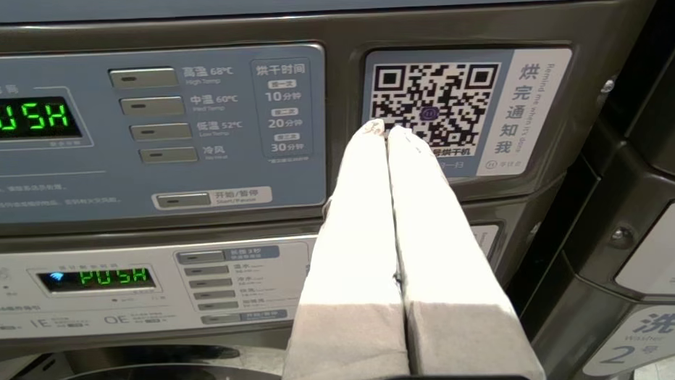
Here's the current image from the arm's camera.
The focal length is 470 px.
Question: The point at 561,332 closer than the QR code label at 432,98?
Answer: No

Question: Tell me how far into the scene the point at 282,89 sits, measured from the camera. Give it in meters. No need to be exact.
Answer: 0.21 meters

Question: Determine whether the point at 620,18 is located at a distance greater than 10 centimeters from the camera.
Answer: Yes

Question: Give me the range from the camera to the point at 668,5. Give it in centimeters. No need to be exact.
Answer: 28 centimeters

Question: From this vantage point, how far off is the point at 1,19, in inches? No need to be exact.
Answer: 7 inches

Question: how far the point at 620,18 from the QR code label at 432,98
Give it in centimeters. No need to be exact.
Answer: 9 centimeters

